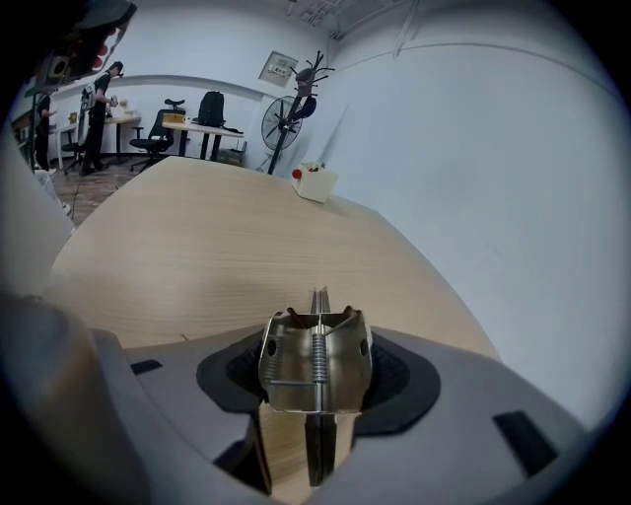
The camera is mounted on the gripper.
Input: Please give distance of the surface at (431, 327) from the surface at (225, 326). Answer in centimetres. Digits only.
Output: 34.8
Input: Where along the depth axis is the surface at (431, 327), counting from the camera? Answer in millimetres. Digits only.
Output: 237
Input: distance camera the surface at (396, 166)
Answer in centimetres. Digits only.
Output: 75.7
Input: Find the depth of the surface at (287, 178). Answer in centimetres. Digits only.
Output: 238.4
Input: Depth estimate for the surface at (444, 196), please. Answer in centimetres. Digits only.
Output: 54.1
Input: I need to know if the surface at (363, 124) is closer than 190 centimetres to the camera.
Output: yes
